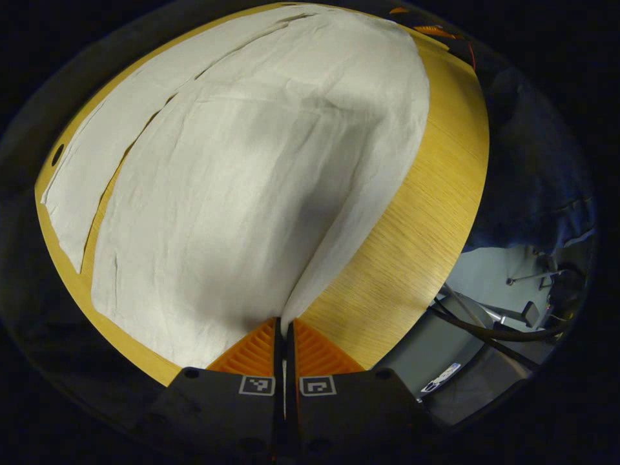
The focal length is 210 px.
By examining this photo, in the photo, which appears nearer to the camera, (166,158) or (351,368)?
(351,368)

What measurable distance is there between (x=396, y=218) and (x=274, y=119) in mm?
128

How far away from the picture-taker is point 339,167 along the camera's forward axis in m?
0.140

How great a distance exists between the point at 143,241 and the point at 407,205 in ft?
0.715

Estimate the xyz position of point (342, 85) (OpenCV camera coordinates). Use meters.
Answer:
(0.035, -0.152, 0.142)

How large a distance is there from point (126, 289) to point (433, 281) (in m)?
0.274

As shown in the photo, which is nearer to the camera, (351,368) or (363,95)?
(351,368)

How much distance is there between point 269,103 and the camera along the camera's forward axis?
140 mm

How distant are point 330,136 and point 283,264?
11.3 centimetres

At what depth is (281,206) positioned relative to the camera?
13.9 centimetres

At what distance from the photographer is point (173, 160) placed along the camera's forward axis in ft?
0.446

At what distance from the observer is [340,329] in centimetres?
13.9

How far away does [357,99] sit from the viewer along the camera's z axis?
14.2cm

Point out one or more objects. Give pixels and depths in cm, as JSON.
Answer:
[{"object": "table", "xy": [423, 213], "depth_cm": 14.4}, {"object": "trousers", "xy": [236, 193], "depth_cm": 13.8}]

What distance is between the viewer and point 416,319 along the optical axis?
142 millimetres

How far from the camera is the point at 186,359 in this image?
0.132m

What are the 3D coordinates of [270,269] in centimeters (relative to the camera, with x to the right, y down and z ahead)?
(-2.7, 2.9, 13.9)
